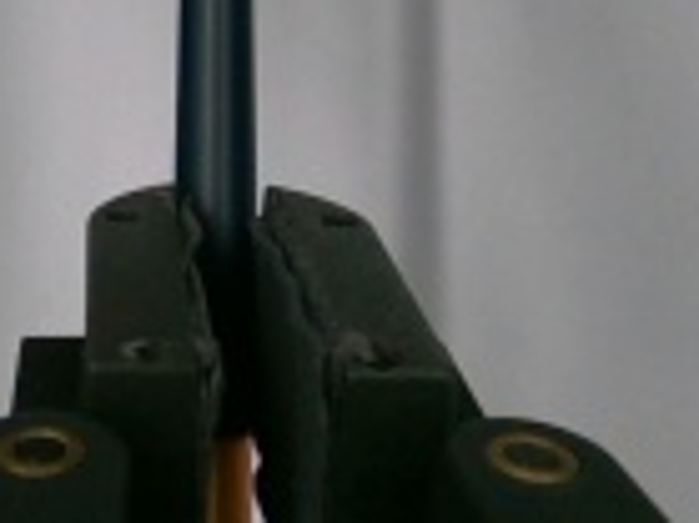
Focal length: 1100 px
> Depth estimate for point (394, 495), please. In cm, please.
7.3 cm
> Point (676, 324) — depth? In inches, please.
8.2 in
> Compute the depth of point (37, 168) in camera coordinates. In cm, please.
20.2 cm
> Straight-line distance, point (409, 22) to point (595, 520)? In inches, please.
6.5 in
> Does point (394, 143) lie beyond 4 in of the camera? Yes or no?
yes
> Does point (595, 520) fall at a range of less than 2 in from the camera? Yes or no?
no
